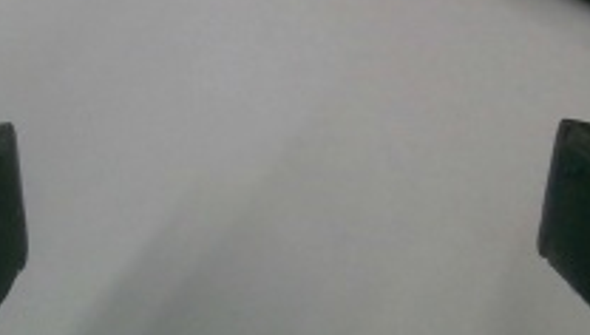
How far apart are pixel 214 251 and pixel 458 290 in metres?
0.058

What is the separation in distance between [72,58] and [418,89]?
0.100 m

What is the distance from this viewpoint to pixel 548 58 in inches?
7.80

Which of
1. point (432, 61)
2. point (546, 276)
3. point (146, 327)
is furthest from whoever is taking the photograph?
point (432, 61)

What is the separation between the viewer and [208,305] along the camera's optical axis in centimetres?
14.1

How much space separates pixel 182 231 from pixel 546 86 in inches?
4.61

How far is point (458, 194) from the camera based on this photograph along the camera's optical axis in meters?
0.167

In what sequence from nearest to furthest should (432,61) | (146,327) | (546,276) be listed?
(146,327), (546,276), (432,61)

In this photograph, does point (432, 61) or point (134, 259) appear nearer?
point (134, 259)

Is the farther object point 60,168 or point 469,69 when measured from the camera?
point 469,69

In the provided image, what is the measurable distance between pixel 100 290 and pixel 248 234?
37mm

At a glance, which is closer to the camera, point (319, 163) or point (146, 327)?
point (146, 327)

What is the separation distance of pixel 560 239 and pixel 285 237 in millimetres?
70

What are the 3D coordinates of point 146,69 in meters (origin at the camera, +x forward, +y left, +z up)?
(0.169, 0.042, 0.028)

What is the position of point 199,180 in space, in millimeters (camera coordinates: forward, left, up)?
(155, 24, -3)

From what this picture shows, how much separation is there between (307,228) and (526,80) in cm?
8.6

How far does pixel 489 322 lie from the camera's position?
152 mm

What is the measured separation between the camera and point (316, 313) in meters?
0.145

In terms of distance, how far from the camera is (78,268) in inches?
5.46

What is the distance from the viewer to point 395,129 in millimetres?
174

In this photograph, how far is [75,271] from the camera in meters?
0.138

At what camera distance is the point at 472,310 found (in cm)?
15.2

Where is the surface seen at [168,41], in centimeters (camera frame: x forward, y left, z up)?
(17.5, 3.7, 3.7)
